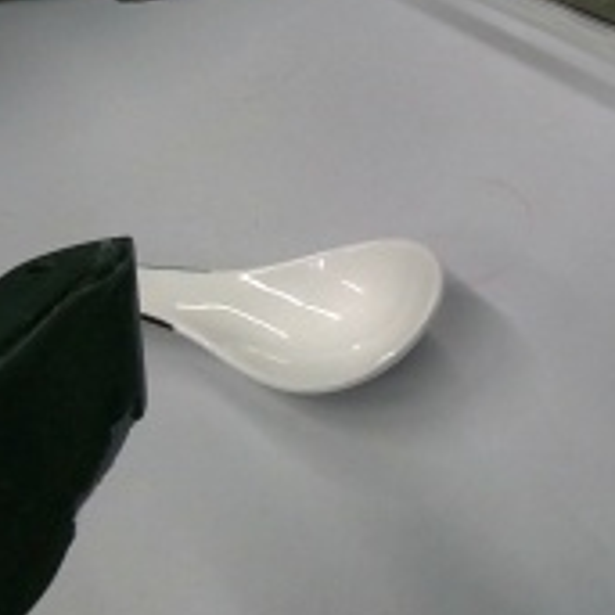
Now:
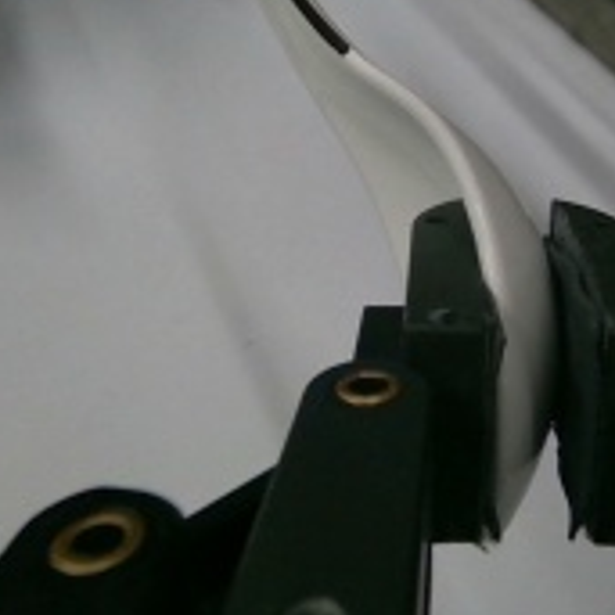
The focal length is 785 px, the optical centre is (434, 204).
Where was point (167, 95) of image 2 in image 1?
[155, 76]
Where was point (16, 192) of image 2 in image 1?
[23, 163]
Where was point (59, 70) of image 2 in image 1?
[54, 76]
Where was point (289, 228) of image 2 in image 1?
[278, 141]
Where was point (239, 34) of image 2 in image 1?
[214, 27]
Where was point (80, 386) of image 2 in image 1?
hidden
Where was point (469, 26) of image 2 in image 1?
out of view
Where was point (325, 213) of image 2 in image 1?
[308, 126]
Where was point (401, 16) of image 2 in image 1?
out of view
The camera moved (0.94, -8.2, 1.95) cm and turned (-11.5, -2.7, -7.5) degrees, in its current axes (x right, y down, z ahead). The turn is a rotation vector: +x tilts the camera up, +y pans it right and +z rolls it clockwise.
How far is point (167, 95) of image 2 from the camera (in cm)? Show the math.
Same point in image 1: (155, 76)
Lens distortion: small
Without the rotation = (155, 76) rotated by (11.5, 2.7, 7.5) degrees = (211, -125)
Shift in y = -125 − 95 = -220 px
Pixels from centre = -125 − 204 = -329 px
Depth = (focal length × move down − pixels from centre × move ahead) / shift = (785 × (-8.2) − (-329) × 1.95) / (-220) = (-6437 − (-641.55)) / (-220) = -5795.45 / (-220) = 26.3 cm
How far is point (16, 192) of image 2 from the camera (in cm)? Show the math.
Same point in image 1: (23, 163)
Lens distortion: small
Without the rotation = (23, 163) rotated by (11.5, 2.7, 7.5) degrees = (74, -48)
Shift in y = -48 − 192 = -240 px
Pixels from centre = -48 − 204 = -252 px
Depth = (focal length × move down − pixels from centre × move ahead) / shift = (785 × (-8.2) − (-252) × 1.95) / (-240) = (-6437 − (-491.4)) / (-240) = -5945.6 / (-240) = 24.8 cm
